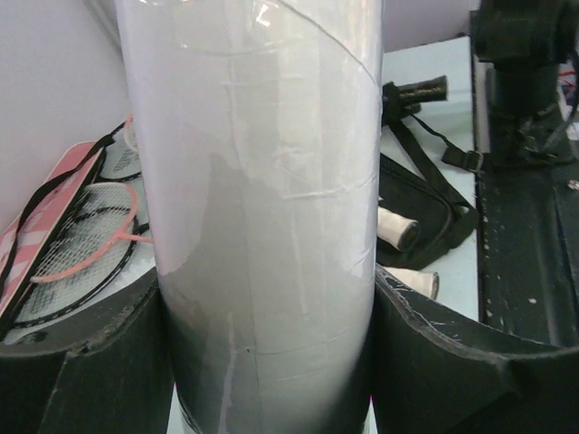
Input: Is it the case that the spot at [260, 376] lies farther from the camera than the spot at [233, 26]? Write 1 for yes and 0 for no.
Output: 1
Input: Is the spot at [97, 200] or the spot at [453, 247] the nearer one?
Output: the spot at [453, 247]
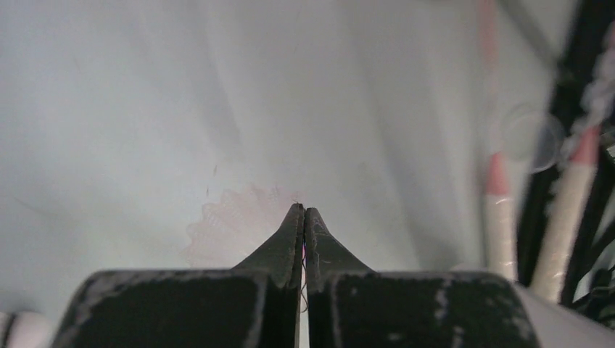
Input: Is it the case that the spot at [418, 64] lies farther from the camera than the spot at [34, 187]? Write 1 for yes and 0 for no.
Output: 1
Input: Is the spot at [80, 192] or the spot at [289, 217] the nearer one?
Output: the spot at [289, 217]
